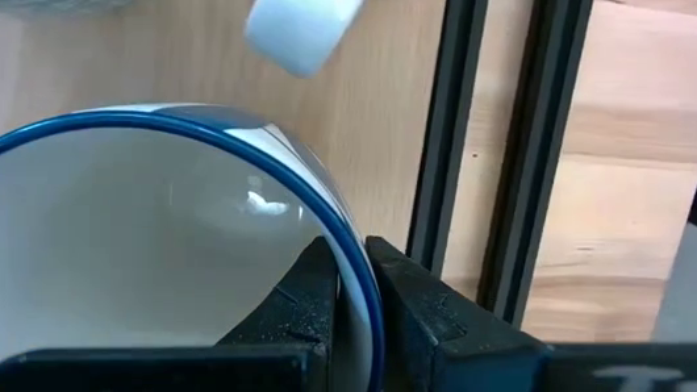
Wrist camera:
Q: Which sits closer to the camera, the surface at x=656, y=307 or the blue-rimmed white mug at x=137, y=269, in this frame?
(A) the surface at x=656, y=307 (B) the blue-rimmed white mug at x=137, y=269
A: (B) the blue-rimmed white mug at x=137, y=269
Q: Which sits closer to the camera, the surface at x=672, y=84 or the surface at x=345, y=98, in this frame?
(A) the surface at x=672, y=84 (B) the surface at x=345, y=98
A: (B) the surface at x=345, y=98
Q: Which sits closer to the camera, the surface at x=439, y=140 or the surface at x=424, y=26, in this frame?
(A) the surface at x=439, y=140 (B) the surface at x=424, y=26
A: (B) the surface at x=424, y=26
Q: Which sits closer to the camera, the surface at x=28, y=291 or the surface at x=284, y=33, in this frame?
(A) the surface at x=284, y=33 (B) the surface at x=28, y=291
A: (A) the surface at x=284, y=33
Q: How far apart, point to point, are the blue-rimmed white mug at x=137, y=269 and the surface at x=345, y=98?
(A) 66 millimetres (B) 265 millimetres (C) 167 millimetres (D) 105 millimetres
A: (D) 105 millimetres
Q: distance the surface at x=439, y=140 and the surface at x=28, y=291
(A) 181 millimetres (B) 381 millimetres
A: (A) 181 millimetres
